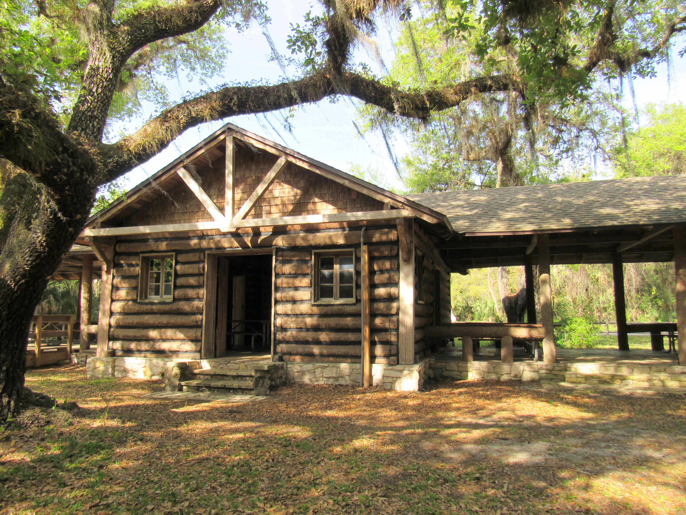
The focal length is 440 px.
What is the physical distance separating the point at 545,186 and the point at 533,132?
74.4 inches

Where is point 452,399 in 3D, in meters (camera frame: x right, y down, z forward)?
(2.06, 2.69, 8.39)

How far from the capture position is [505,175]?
2080 centimetres

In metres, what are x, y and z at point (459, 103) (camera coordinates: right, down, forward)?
(2.62, -3.47, 9.98)

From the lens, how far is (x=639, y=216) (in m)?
9.26

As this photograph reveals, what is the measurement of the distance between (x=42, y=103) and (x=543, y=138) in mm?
18350

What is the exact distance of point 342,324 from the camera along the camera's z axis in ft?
31.3

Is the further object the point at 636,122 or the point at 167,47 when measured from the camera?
the point at 167,47

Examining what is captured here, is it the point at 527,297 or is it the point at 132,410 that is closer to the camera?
the point at 132,410

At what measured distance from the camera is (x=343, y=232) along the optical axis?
9.73 meters

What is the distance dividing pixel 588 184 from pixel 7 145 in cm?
1400

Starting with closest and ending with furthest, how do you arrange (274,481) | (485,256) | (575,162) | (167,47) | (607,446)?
(274,481) < (607,446) < (167,47) < (485,256) < (575,162)

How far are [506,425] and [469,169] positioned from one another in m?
20.1

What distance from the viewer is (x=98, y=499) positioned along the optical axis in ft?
13.1

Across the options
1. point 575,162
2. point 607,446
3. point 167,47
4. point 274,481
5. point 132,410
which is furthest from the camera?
point 575,162

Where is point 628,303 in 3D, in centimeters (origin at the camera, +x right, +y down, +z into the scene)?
(1874, 303, 2906)

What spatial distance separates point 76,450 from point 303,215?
245 inches

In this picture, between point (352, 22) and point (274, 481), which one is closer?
point (274, 481)

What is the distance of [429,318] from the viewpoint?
11.8 metres

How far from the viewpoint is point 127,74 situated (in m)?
12.1

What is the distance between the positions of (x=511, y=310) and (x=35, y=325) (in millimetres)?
15695

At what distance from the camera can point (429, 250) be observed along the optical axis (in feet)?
35.2

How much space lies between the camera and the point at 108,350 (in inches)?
438
